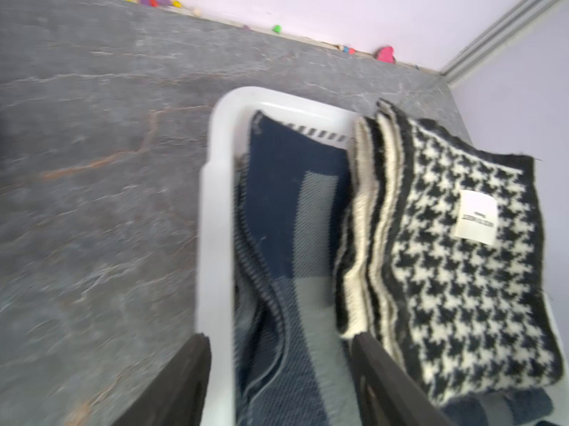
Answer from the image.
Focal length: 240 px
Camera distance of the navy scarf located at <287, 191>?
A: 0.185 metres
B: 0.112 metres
A
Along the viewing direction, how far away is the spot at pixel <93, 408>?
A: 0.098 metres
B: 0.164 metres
B
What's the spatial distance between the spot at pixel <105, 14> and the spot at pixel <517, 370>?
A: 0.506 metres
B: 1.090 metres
A
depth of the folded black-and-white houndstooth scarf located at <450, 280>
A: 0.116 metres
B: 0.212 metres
B
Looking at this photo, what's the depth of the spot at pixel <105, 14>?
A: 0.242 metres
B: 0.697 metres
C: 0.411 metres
A
